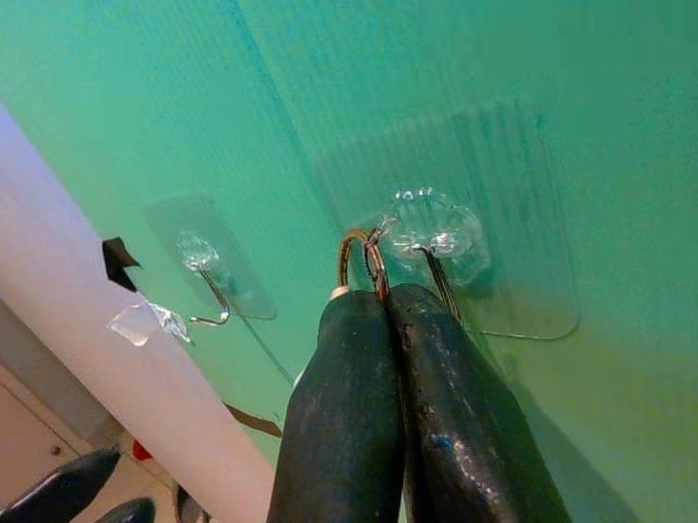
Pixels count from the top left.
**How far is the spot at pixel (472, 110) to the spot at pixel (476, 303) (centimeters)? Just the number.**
4.9

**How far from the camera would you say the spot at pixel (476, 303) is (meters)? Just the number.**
0.109

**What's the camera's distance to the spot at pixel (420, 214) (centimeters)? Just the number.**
10.3

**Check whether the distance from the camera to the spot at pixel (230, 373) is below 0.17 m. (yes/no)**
no

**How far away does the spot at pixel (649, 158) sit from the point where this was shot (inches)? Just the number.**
2.8

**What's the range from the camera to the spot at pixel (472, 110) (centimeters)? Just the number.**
8.2

